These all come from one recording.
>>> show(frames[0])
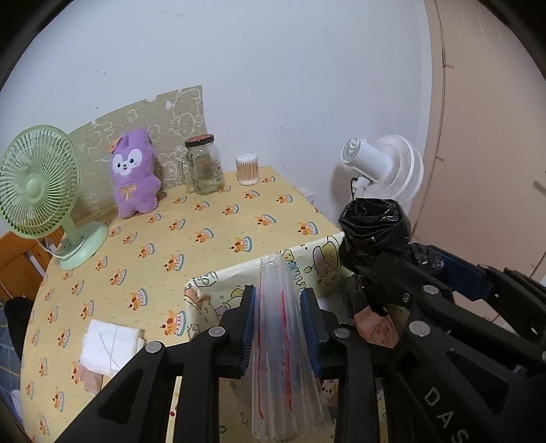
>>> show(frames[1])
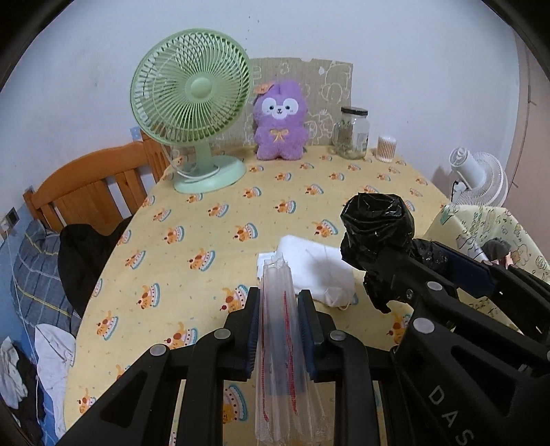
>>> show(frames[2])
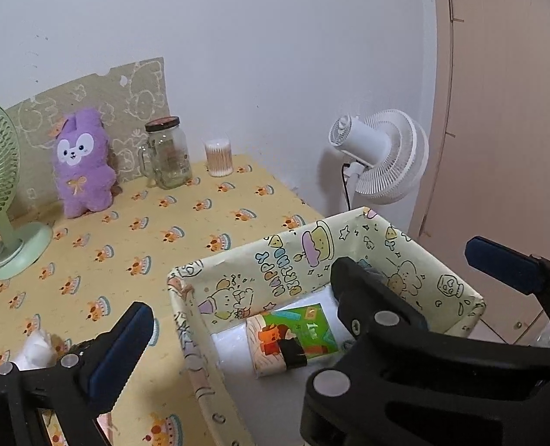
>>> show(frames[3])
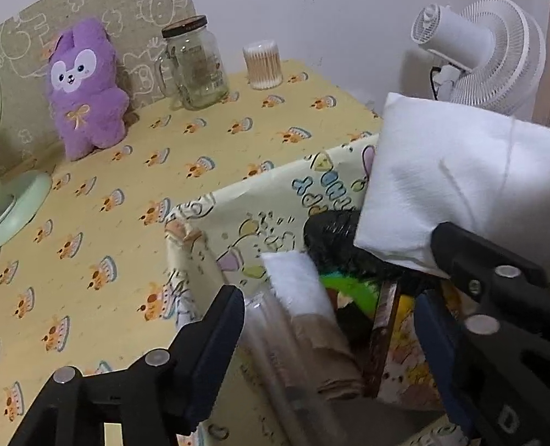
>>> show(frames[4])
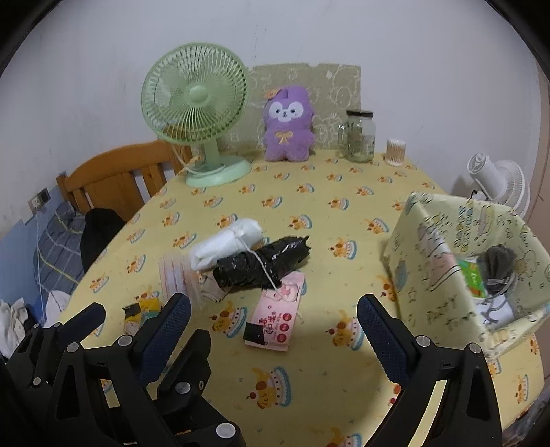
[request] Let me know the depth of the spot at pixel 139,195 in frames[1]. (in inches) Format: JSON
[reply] {"value_in": 24.1}
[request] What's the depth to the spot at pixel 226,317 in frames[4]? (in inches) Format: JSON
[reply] {"value_in": 7.9}
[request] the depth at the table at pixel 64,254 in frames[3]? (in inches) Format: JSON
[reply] {"value_in": 13.0}
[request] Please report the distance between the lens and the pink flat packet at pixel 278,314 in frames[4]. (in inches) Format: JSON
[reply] {"value_in": 7.5}
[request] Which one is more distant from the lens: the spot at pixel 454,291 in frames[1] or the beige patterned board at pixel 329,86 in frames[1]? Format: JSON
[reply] {"value": "beige patterned board at pixel 329,86 in frames[1]"}
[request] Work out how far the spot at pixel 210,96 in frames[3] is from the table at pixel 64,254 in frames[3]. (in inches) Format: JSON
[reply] {"value_in": 12.5}
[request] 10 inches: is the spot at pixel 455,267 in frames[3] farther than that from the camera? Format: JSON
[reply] {"value": false}
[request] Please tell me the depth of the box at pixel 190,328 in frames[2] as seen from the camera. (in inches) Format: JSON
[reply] {"value_in": 5.8}
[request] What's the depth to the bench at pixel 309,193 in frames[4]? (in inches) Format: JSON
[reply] {"value_in": 15.2}
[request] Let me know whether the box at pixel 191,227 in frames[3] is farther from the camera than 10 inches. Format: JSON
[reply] {"value": false}
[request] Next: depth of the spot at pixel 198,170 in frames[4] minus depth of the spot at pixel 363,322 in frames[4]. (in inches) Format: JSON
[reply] {"value_in": 15.1}
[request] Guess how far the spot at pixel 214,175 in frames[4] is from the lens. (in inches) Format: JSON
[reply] {"value_in": 18.2}
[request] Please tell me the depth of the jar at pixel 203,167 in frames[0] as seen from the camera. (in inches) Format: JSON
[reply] {"value_in": 17.8}
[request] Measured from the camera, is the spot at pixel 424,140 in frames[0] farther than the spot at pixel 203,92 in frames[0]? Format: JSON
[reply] {"value": true}
